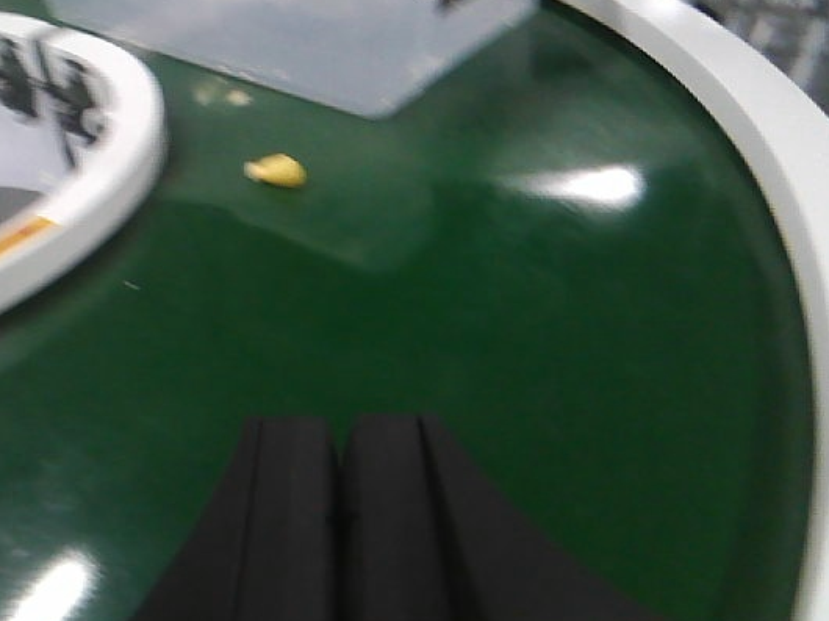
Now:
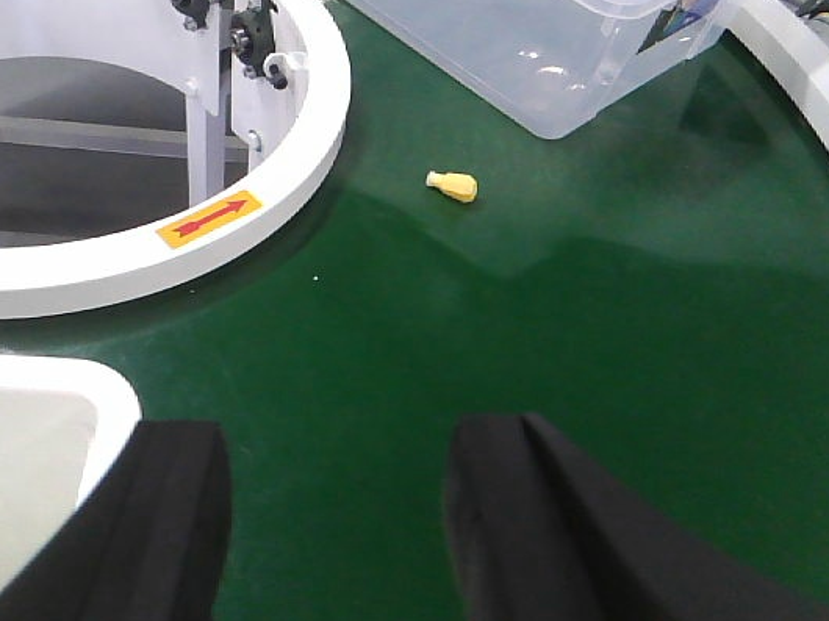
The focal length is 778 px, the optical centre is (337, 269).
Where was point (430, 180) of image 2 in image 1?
[249, 172]
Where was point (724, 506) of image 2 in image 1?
[600, 394]
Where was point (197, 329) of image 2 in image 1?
out of view
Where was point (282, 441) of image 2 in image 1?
[90, 448]
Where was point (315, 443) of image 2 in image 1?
[129, 441]
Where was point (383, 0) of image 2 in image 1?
[198, 42]
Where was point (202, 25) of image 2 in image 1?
[32, 114]
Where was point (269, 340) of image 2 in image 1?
[80, 354]
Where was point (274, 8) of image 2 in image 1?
[84, 70]
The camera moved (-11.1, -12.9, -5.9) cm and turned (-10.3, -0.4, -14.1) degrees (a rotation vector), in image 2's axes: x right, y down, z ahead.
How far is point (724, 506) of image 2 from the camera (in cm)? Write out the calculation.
Same point in image 1: (600, 394)
Lens distortion: small
Corrected for the turn = (600, 394) rotated by (10.3, 0.4, 14.1) degrees = (580, 314)
Disparity in y = 314 - 506 = -192 px
Pixels from centre = 314 - 269 = 45 px
Depth = (focal length · move down - pixels from centre · move ahead) / disparity = (778 · (-12.9) - 45 · (-5.9)) / (-192) = (-10036.2 - (-265.5)) / (-192) = -9770.7 / (-192) = 50.9 cm
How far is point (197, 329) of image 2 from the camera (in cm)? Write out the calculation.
Same point in image 1: out of view, so can't triangulate
Depth by eye ≈ 56.6 cm
